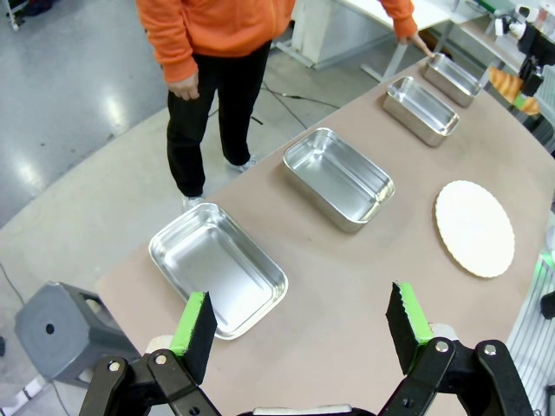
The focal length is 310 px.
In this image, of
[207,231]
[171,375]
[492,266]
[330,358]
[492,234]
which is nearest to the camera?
[171,375]

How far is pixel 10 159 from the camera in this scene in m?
1.48

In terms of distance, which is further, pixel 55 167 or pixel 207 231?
pixel 55 167

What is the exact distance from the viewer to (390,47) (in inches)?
99.00

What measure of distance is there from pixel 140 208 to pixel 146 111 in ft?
2.26

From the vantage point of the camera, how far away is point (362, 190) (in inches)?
22.21

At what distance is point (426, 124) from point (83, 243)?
153.1 cm

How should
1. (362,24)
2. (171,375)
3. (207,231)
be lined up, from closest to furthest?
(171,375)
(207,231)
(362,24)

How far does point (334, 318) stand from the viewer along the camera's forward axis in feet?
1.50

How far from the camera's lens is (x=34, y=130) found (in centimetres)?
160.1

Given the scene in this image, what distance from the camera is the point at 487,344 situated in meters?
0.08

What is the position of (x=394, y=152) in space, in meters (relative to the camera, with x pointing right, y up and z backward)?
(0.252, 0.131, -0.640)

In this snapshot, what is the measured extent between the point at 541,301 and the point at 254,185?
2.885 feet

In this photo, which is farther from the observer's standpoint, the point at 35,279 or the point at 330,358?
the point at 35,279

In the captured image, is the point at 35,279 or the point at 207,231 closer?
the point at 207,231

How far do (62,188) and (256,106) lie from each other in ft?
4.17

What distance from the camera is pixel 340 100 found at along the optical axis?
201.4cm

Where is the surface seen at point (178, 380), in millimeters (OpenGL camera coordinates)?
(-30, -51, -83)

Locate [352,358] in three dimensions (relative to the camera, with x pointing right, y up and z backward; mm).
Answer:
(113, -220, -430)

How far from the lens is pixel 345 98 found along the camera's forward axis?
2.03m

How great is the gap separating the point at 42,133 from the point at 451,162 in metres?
2.20

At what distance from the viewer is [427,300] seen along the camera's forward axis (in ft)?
1.60

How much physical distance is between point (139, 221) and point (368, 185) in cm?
124.1
